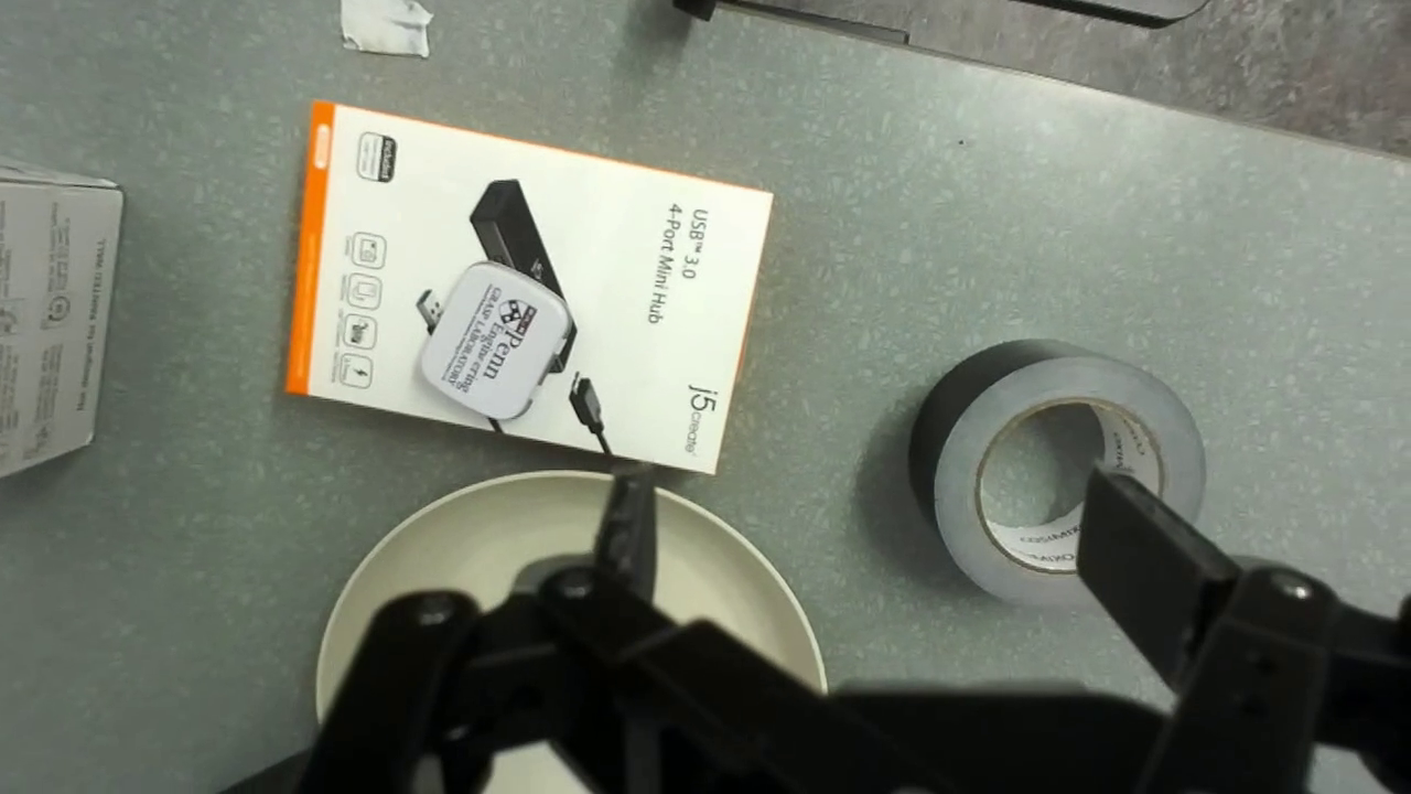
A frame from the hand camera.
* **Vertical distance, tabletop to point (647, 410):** 1.7 inches
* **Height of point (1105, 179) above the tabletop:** 0.0 inches
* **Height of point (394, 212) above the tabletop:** 1.7 inches
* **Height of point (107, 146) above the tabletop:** 0.0 inches
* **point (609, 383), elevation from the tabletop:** 1.7 inches
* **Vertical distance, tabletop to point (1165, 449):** 2.1 inches
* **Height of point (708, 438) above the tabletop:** 1.7 inches
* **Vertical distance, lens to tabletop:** 15.4 inches
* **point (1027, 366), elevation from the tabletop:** 2.0 inches
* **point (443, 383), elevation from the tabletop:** 2.3 inches
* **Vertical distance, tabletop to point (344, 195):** 1.7 inches
